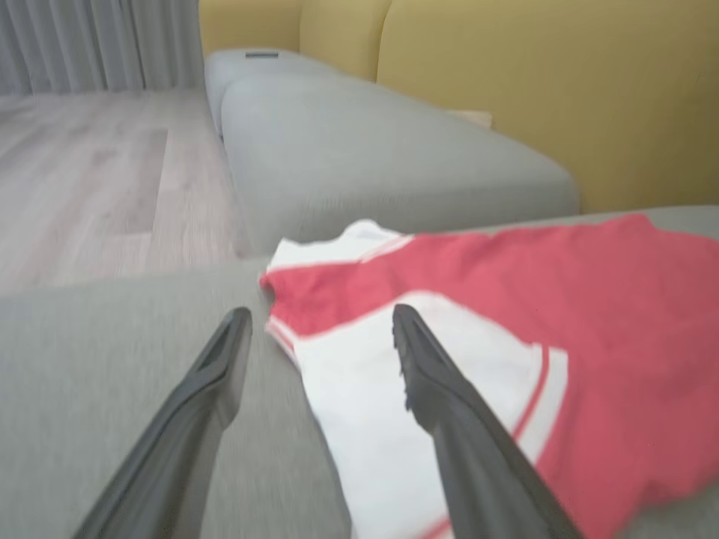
How far is the surface at [56, 270] from me, looking through this camera, in centimeters? A rough figure will do. Tell me briefly.
Somewhere near 84 centimetres.
How far is the surface at [405, 292] from me, looking through this camera, in centimeters? A rough figure will do. Tell me briefly.
Somewhere near 26 centimetres.
How far is the surface at [84, 266] from me, looking through this camera, in centimeters? A rough figure will do. Tell me briefly.
Somewhere near 87 centimetres.
How far is the surface at [640, 445] from me, looking through this camera, in centimeters? A rough figure will do. Tell me briefly.
Somewhere near 17 centimetres.
How far is the surface at [126, 108] from me, looking through this camera, in centimeters? A rough figure will do. Tell me briefly.
Somewhere near 232 centimetres.
How far is the surface at [407, 78] from me, looking through this camera, in centimeters? A rough figure will do. Tell me briefly.
Somewhere near 127 centimetres.
